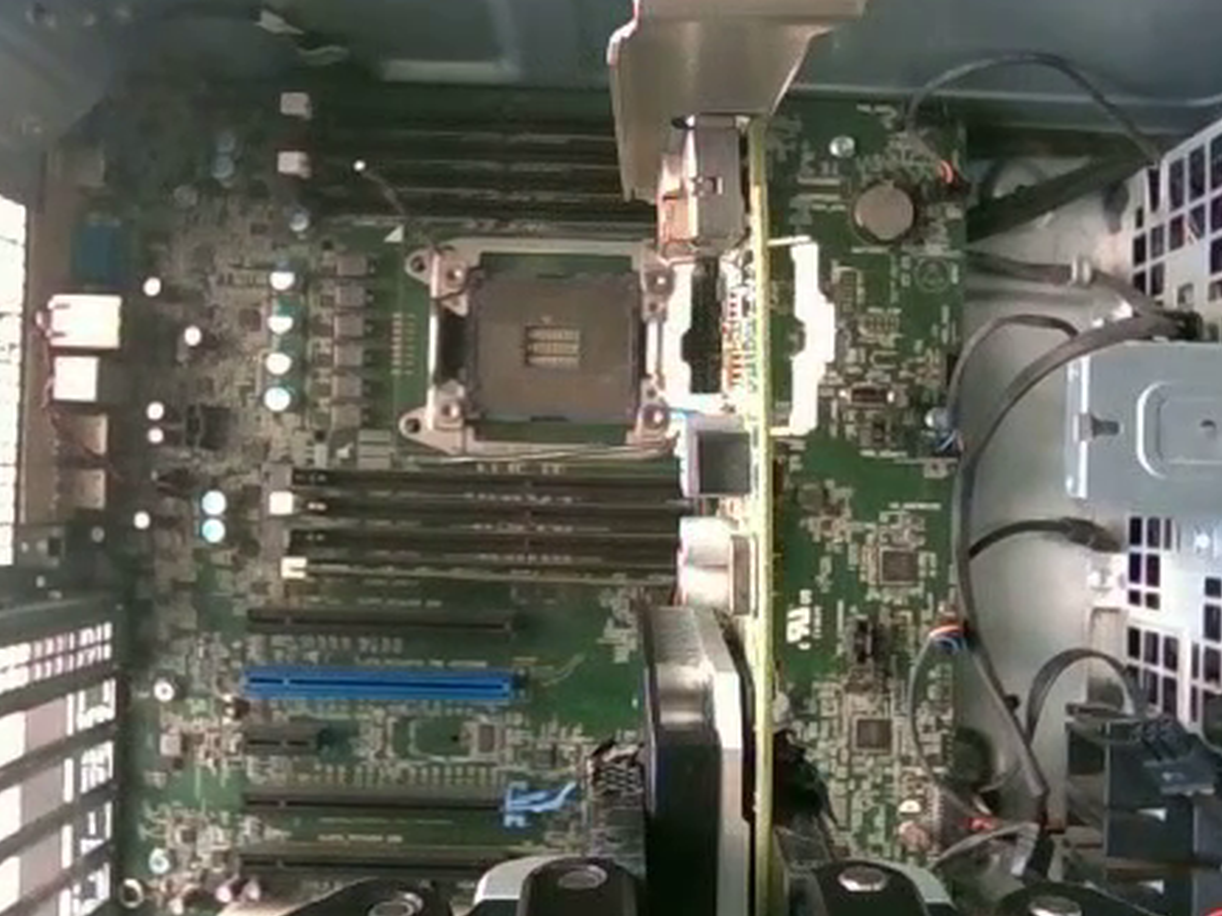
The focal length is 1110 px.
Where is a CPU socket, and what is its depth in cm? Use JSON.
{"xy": [546, 327], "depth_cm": 38.2}
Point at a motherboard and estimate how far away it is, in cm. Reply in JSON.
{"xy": [403, 425], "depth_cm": 38.0}
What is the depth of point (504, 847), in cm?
37.8
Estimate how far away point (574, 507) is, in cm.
37.9
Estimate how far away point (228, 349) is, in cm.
38.1
